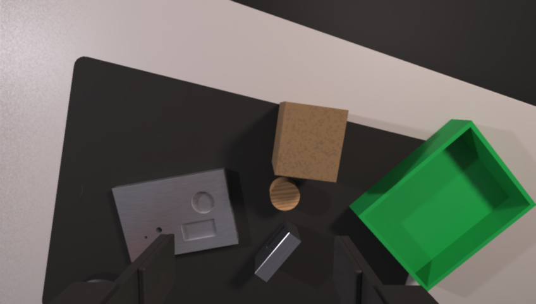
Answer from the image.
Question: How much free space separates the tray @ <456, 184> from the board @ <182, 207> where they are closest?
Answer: 0.164 meters

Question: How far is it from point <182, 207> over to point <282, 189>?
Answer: 0.138 meters

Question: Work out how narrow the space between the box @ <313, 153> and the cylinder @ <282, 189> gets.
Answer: 0.019 meters

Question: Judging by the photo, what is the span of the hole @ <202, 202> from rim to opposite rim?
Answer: 0.031 meters

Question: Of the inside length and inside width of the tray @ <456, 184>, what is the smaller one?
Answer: 0.138 meters

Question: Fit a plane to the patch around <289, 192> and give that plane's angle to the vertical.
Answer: 90°

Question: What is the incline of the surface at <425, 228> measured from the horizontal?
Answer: 0°

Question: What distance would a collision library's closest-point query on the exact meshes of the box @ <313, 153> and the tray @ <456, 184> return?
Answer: 0.070 meters

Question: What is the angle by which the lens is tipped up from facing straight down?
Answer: 9°

